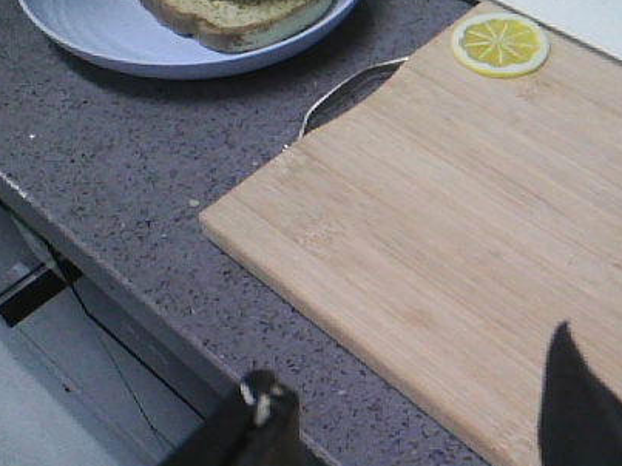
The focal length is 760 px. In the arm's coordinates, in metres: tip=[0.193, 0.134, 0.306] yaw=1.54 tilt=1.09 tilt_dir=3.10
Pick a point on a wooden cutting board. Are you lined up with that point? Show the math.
Wooden cutting board: pixel (468, 213)
Where the gripper would land if it went straight down: below the image
Gap right in the image ≈ 0.031 m
Gap up in the image ≈ 0.196 m
Image right, in the arm's axes = (cos(yaw), sin(yaw)) = (cos(1.54), sin(1.54)) = (0.031, 1.000)
Image up, in the arm's axes = (-sin(yaw), cos(yaw)) = (-1.000, 0.031)
Move = gap right · image right + gap up · image up = 0.031 · (0.031, 1.000) + 0.196 · (-1.000, 0.031) = (-0.195, 0.037) m
Goal = tip + move = (0.193, 0.134) + (-0.195, 0.037) = (-0.002, 0.171) m
Length of the move = √((-0.195)² + 0.037²) = 0.198 m
Lined up (within 0.02 m)? 0.198 ≥ 0.02, so no
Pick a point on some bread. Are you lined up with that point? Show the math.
Bread: pixel (227, 25)
Where the gripper would land if it went straight down: below the image
Gap right in the image ≈ -0.105 m
Gap up in the image ≈ 0.333 m
Image right, in the arm's axes = (cos(yaw), sin(yaw)) = (cos(1.54), sin(1.54)) = (0.031, 1.000)
Image up, in the arm's axes = (-sin(yaw), cos(yaw)) = (-1.000, 0.031)
Move = gap right · image right + gap up · image up = -0.105 · (0.031, 1.000) + 0.333 · (-1.000, 0.031) = (-0.336, -0.095) m
Goal = tip + move = (0.193, 0.134) + (-0.336, -0.095) = (-0.143, 0.039) m
Length of the move = √((-0.336)² + (-0.095)²) = 0.349 m
Lined up (within 0.02 m)? 0.349 ≥ 0.02, so no
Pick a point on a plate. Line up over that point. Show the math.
Plate: pixel (98, 22)
Where the gripper would land if it went straight down: below the image
Gap right in the image ≈ -0.194 m
Gap up in the image ≈ 0.361 m
Image right, in the arm's axes = (cos(yaw), sin(yaw)) = (cos(1.54), sin(1.54)) = (0.031, 1.000)
Image up, in the arm's axes = (-sin(yaw), cos(yaw)) = (-1.000, 0.031)
Move = gap right · image right + gap up · image up = -0.194 · (0.031, 1.000) + 0.361 · (-1.000, 0.031) = (-0.367, -0.183) m
Goal = tip + move = (0.193, 0.134) + (-0.367, -0.183) = (-0.174, -0.049) m
Length of the move = √((-0.367)² + (-0.183)²) = 0.410 m
Lined up to begin with (within 0.02 m)? 0.410 ≥ 0.02, so no
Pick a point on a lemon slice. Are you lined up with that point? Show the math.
Lemon slice: pixel (502, 45)
Where the gripper would land if it went straight down: below the image
Gap right in the image ≈ 0.059 m
Gap up in the image ≈ 0.322 m
Image right, in the arm's axes = (cos(yaw), sin(yaw)) = (cos(1.54), sin(1.54)) = (0.031, 1.000)
Image up, in the arm's axes = (-sin(yaw), cos(yaw)) = (-1.000, 0.031)
Move = gap right · image right + gap up · image up = 0.059 · (0.031, 1.000) + 0.322 · (-1.000, 0.031) = (-0.320, 0.069) m
Goal = tip + move = (0.193, 0.134) + (-0.320, 0.069) = (-0.127, 0.203) m
Length of the move = √((-0.320)² + 0.069²) = 0.327 m
Lined up (within 0.02 m)? 0.327 ≥ 0.02, so no
